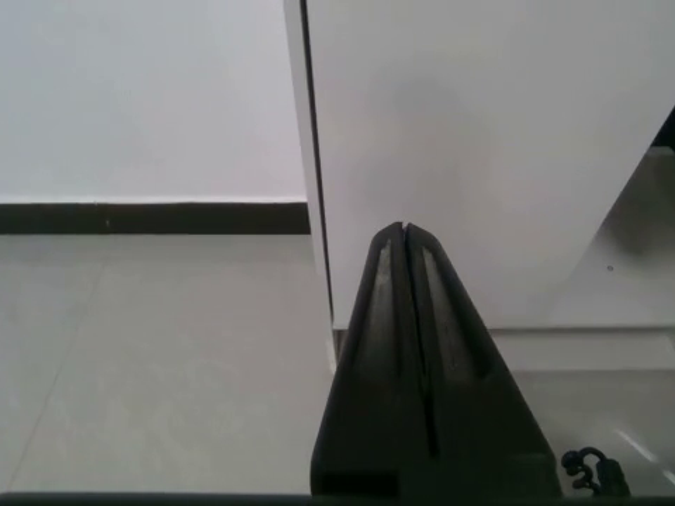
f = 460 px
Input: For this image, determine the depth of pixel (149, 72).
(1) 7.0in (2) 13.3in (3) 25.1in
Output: 3
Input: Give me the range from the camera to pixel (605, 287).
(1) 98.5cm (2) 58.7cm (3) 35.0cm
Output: 2
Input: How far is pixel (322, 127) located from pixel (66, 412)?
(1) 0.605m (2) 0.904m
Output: 1
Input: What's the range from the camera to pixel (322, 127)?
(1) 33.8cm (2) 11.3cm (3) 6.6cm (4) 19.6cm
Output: 1
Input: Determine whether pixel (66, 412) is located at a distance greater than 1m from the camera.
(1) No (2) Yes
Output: 1
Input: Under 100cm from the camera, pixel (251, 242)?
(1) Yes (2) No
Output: 1
